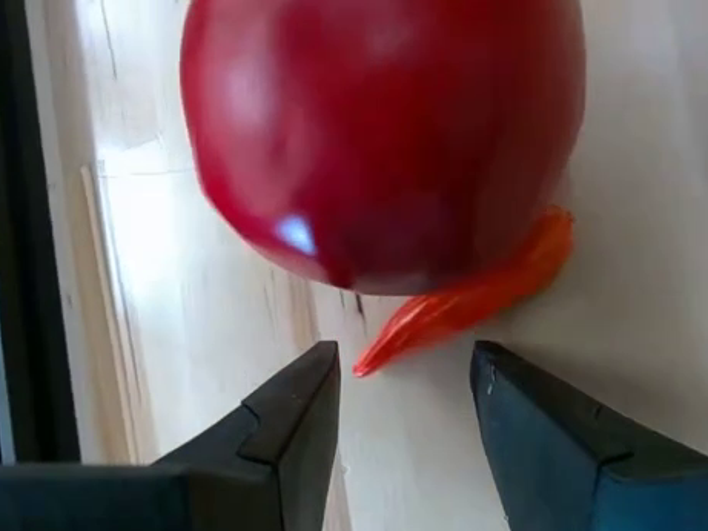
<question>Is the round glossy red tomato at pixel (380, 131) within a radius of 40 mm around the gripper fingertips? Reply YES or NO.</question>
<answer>NO</answer>
